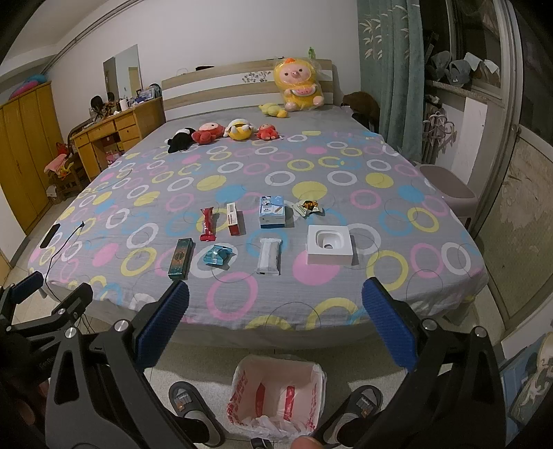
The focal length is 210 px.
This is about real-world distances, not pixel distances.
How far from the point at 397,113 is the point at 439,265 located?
1.12 meters

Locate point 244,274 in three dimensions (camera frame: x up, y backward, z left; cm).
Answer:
(-10.9, -42.6, 6.6)

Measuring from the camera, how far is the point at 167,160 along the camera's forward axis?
101.3 cm

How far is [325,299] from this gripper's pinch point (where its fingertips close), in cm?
28.3

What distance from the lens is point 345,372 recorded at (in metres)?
0.59

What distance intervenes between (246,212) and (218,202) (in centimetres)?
10.9

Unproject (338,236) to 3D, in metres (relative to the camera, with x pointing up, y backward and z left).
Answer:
(-0.033, -0.464, -0.138)

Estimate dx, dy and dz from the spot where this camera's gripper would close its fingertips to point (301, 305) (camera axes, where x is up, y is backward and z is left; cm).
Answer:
(-11.8, -24.3, -4.6)

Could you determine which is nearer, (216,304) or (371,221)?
(216,304)

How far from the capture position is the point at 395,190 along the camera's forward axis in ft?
2.07

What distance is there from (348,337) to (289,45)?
7.477 ft

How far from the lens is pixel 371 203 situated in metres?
0.59

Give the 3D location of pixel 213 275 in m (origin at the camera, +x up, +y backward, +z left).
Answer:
(-0.112, -0.426, 0.133)

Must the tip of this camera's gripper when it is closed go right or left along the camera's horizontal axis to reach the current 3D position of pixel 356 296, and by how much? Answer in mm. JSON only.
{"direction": "right", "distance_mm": 151}

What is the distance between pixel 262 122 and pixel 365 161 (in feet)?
2.90

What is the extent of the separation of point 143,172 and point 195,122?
3.105ft

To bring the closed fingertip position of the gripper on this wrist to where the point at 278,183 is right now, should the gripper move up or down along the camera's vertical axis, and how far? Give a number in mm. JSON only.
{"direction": "up", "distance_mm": 167}

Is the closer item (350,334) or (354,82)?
(350,334)

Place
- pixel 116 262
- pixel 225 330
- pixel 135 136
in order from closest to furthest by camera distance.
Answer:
pixel 225 330
pixel 116 262
pixel 135 136

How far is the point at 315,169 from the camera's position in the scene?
77.2 centimetres

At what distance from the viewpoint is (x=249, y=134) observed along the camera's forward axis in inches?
43.59

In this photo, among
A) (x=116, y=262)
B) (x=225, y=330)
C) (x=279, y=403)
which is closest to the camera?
(x=225, y=330)

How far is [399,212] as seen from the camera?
1.796 feet

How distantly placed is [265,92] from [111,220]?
1.78 metres

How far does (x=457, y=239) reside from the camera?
0.44 metres

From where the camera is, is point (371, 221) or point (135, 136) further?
point (135, 136)

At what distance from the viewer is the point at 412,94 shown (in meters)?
0.88
